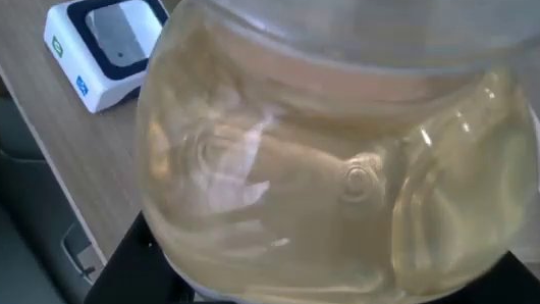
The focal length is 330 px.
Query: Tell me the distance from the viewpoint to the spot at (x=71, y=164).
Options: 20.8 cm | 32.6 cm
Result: 32.6 cm
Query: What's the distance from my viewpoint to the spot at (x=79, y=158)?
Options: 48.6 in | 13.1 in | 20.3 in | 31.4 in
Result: 13.1 in
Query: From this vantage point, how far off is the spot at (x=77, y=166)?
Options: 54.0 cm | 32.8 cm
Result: 32.8 cm
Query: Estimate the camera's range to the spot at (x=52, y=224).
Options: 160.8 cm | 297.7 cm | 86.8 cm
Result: 86.8 cm
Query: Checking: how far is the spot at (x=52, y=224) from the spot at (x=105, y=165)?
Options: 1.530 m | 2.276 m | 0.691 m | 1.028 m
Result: 0.691 m
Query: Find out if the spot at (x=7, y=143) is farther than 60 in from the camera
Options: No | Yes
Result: No
